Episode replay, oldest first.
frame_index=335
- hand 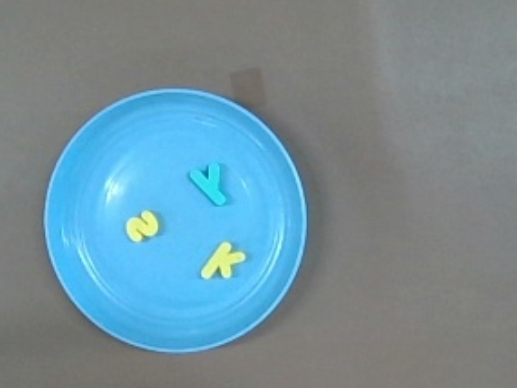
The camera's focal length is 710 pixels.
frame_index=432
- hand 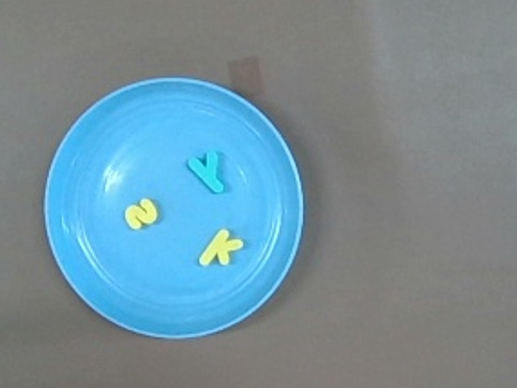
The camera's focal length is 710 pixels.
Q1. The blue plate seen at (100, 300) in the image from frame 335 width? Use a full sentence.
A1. Edge to edge, the blue plate seen at (100, 300) in the image from frame 335 spans 19.9 centimeters.

